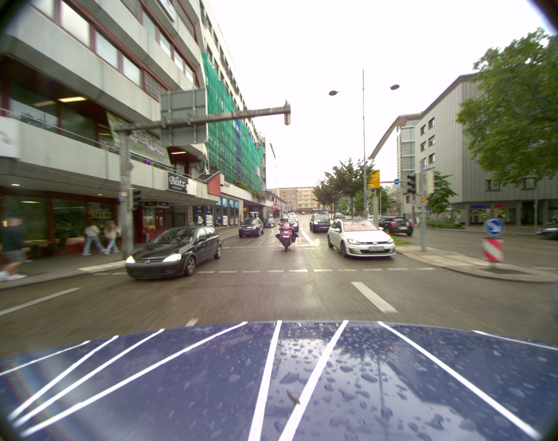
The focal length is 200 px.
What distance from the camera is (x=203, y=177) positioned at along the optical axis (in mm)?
18230

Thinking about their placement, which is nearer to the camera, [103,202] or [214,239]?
[214,239]

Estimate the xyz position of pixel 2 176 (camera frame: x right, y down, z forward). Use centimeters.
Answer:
(-808, -133, 570)

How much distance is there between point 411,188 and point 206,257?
26.8 ft

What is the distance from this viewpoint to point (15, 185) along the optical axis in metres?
6.67

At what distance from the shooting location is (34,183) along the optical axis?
6.41 metres

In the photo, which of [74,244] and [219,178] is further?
[219,178]

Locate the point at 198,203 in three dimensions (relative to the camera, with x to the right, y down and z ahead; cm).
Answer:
(-639, -147, 1532)

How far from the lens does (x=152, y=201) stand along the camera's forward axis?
12273 mm

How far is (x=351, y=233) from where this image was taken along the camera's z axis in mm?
7864

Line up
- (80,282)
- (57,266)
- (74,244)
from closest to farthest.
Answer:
(80,282), (57,266), (74,244)

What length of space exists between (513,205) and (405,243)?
34099mm

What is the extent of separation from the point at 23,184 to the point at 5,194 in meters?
2.45

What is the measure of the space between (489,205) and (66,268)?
45501 millimetres

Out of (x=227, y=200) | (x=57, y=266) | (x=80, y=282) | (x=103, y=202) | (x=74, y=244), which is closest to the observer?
(x=80, y=282)

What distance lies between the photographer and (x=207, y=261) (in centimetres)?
702

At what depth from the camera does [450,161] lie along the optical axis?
3008cm

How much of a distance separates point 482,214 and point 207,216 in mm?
40260

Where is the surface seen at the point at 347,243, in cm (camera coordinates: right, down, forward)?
(245, 76, 713)

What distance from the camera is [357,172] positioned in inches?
663

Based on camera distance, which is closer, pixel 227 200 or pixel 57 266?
pixel 57 266

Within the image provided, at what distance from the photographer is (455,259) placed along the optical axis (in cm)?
688

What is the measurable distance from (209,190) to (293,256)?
36.0 ft
